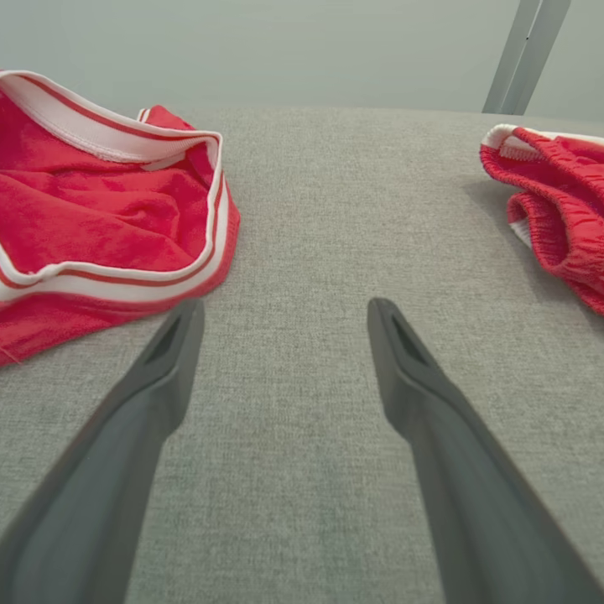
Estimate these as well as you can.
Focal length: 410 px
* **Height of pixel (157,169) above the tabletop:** 0.018 m
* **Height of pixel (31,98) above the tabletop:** 0.059 m
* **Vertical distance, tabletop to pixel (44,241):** 0.033 m
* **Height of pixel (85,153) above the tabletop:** 0.033 m
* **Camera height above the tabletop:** 0.151 m
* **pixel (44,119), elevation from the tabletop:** 0.050 m
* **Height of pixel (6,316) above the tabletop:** 0.022 m
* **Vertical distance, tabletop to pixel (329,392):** 0.000 m
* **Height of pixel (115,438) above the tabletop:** 0.083 m
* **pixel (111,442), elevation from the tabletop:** 0.083 m
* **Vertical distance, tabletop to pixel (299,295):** 0.000 m
